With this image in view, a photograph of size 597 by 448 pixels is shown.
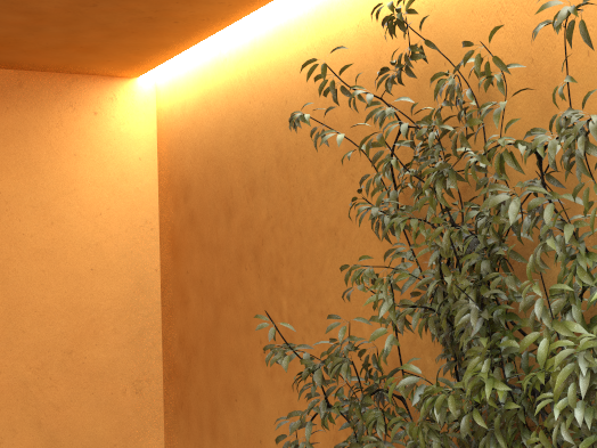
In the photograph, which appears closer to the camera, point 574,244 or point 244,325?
point 574,244

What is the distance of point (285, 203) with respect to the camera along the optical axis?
16.4ft

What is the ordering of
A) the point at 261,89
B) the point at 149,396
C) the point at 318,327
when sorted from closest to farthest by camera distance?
the point at 318,327
the point at 261,89
the point at 149,396

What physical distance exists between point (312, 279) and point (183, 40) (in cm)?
167

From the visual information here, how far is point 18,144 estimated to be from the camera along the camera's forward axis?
6221mm

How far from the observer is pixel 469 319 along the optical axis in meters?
3.10

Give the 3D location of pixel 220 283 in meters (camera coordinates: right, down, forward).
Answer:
(-0.44, 0.34, 5.73)

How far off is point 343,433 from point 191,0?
213 cm

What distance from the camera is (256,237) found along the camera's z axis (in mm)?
5300

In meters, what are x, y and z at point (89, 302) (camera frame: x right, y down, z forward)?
(-1.32, 0.50, 6.37)

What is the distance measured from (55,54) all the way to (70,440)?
2.37 meters

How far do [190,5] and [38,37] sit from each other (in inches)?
40.6

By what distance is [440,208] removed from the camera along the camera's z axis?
152 inches

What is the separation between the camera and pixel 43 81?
632cm

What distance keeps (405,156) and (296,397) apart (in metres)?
1.45

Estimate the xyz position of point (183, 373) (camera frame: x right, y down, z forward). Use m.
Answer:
(-0.71, 0.93, 6.23)

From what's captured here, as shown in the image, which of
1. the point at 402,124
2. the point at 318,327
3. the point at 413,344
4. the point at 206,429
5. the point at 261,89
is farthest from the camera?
the point at 206,429

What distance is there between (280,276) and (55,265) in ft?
6.18

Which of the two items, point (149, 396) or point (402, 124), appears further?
point (149, 396)

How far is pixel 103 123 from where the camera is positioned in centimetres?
648

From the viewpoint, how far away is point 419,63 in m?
3.99

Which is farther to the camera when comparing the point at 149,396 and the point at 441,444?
the point at 149,396

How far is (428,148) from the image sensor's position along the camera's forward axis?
11.9 feet
